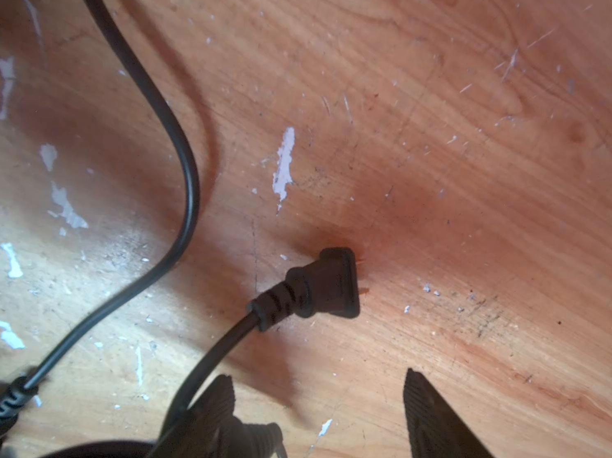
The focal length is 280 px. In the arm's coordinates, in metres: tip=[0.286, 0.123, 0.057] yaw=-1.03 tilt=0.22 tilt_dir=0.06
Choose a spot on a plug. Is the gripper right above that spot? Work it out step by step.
Plug: pixel (319, 287)
Where the gripper would land: (312, 313)
Gap right in the picture ~ 0.001 m
Gap up in the picture ~ 0.024 m
Picture right, in the arm's axes = (cos(yaw), sin(yaw)) = (cos(-1.03), sin(-1.03)) = (0.515, -0.857)
Picture up, in the arm's axes = (-sin(yaw), cos(yaw)) = (0.857, 0.515)
Move = gap right * picture right + gap up * picture up = 0.001 * (0.515, -0.857) + 0.024 * (0.857, 0.515) = (0.021, 0.012) m
Target = tip + move = (0.286, 0.123) + (0.021, 0.012) = (0.307, 0.135) m
Length of the move = sqrt(0.021**2 + 0.012**2) = 0.024 m
Lined up (within 0.02 m)? 0.024 >= 0.02, so no
